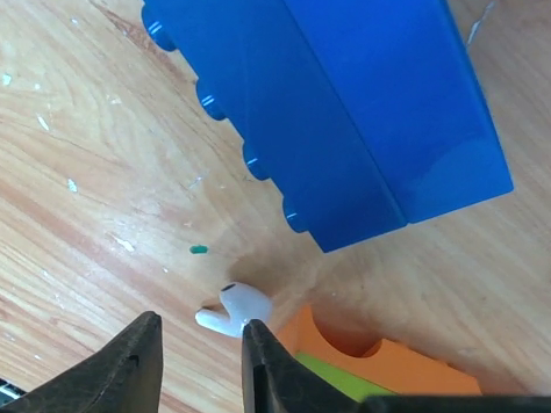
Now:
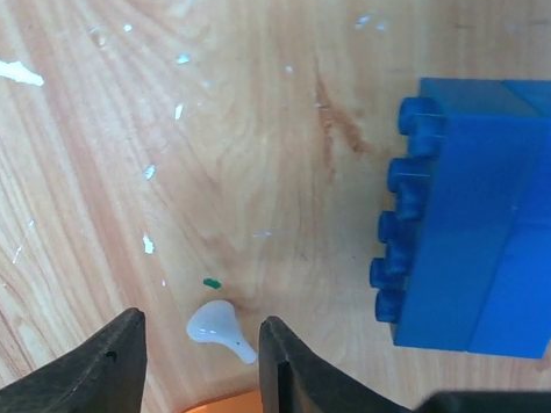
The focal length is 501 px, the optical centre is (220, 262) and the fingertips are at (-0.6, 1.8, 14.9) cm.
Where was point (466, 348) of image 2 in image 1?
[408, 221]
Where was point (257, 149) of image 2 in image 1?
[119, 110]
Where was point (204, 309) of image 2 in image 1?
[213, 275]
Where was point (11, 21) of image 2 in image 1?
out of view
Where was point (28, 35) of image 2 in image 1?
out of view
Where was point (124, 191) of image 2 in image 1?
[71, 211]
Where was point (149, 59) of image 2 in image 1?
out of view
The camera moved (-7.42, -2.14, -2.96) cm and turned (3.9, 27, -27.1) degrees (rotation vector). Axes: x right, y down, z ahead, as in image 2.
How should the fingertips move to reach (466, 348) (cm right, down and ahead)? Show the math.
Match in image 1: (408, 221)
Lens distortion: small
Without the rotation = (408, 221) rotated by (-3.9, -27, 27.1) degrees = (162, 287)
Disparity in x = 162 − 466 = -304 px
Pixels from centre = 162 − 220 = -58 px
Depth = (focal length × move right − pixels from centre × move ahead) / disparity = (501 × (-7.42) − (-58) × (-2.96)) / (-304) = (-3717.42 − 171.68) / (-304) = -3889.1 / (-304) = 12.8 cm
Right of the camera = (x − centre x) × depth / focal length = (466 − 220) × 12.8 / 501 = 6.3 cm
Down from the camera = (y − centre y) × depth / focal length = (348 − 262) × 12.8 / 501 = 2.2 cm
From the fingertips = (right, down, depth) − fingertips = (6.3, 2.2, 12.8) − (-0.6, 1.8, 14.9) = (6.9, 0.4, -2.1) cm
Between the fingers? no
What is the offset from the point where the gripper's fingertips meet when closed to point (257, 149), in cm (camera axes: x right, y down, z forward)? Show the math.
Match in image 1: (119, 110)
Lens distortion: small
Without the rotation = (119, 110) rotated by (-3.9, -27, 27.1) degrees = (-62, 25)
Disparity in x = -62 − 257 = -319 px
Pixels from centre = -62 − 220 = -282 px
Depth = (focal length × move right − pixels from centre × move ahead) / disparity = (501 × (-7.42) − (-282) × (-2.96)) / (-319) = (-3717.42 − 834.72) / (-319) = -4552.14 / (-319) = 14.3 cm
Right of the camera = (x − centre x) × depth / focal length = (257 − 220) × 14.3 / 501 = 1.1 cm
Down from the camera = (y − centre y) × depth / focal length = (149 − 262) × 14.3 / 501 = -3.2 cm
From the fingertips = (right, down, depth) − fingertips = (1.1, -3.2, 14.3) − (-0.6, 1.8, 14.9) = (1.7, -5.0, -0.6) cm
Between the fingers? no
